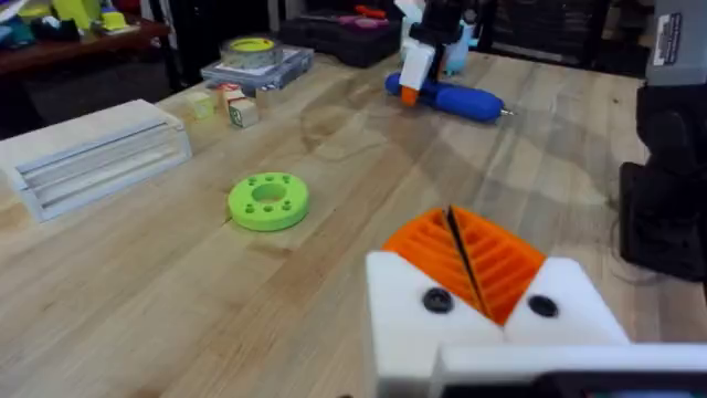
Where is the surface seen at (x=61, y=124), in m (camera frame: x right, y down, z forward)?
(-0.357, -0.097, 0.496)

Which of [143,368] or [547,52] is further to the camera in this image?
[547,52]

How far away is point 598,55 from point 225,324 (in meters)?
1.79

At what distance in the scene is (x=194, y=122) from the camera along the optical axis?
622 millimetres

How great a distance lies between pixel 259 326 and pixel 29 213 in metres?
0.31

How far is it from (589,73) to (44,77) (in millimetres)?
3658

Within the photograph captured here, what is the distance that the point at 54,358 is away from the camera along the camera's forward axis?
30.5 centimetres

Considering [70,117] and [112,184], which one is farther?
[70,117]

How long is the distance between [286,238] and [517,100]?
1.674 ft

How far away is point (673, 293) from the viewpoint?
36.4 cm

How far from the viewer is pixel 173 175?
50.5 cm

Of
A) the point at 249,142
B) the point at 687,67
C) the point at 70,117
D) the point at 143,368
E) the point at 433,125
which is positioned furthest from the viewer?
the point at 70,117

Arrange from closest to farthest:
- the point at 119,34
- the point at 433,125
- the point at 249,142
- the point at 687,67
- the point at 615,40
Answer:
the point at 687,67, the point at 249,142, the point at 433,125, the point at 119,34, the point at 615,40

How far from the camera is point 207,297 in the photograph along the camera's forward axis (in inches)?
13.91

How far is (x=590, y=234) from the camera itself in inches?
16.79

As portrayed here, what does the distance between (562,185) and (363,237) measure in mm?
268

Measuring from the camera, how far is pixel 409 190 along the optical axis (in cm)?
48.6

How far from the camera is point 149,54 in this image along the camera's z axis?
352.7 centimetres

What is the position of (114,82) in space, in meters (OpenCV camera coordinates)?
(-1.770, -0.904, 3.015)

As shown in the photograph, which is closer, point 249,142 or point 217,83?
point 249,142

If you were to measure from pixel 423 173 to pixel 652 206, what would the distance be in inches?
9.68

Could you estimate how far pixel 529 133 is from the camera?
608mm

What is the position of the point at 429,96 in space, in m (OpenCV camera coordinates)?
(0.129, -0.174, 0.659)
